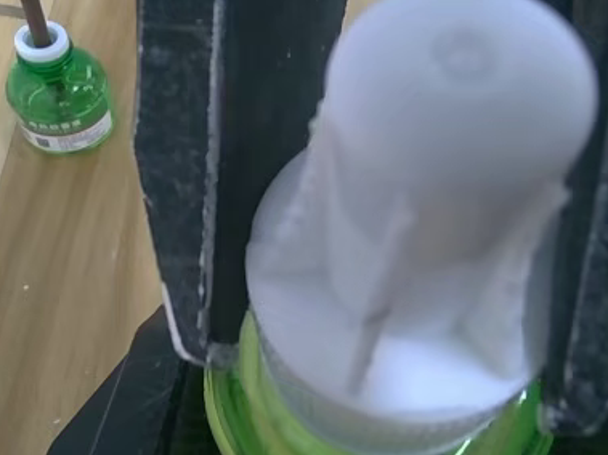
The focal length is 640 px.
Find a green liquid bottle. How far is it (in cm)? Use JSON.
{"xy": [56, 88], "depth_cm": 26.8}
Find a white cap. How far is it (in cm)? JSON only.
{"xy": [435, 330], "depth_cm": 5.5}
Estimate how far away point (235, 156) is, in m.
0.058
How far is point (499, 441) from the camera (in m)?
0.066
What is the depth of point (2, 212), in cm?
27.4
